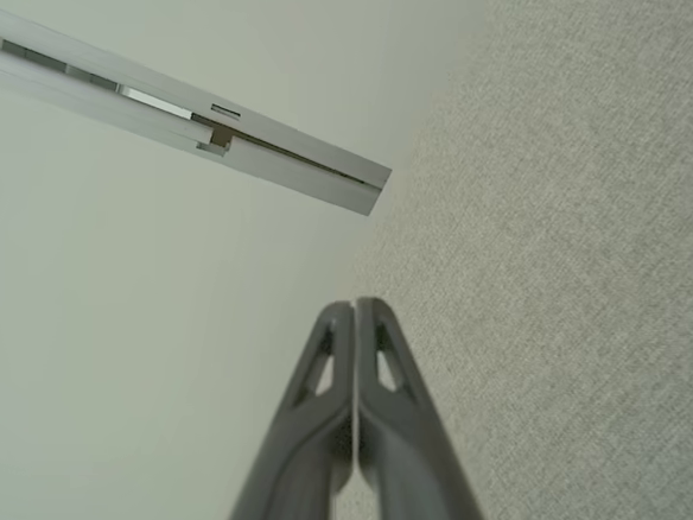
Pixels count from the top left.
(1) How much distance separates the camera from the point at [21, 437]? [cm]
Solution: 96.5 centimetres
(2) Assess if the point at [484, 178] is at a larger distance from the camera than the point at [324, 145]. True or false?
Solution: false
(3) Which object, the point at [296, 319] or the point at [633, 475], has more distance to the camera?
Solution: the point at [296, 319]
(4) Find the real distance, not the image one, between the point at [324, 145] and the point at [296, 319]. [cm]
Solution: 27.8 centimetres
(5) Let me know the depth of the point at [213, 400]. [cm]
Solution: 96.8 centimetres
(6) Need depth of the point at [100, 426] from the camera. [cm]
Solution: 97.1 centimetres
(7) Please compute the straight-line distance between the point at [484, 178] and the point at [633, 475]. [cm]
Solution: 16.4 centimetres
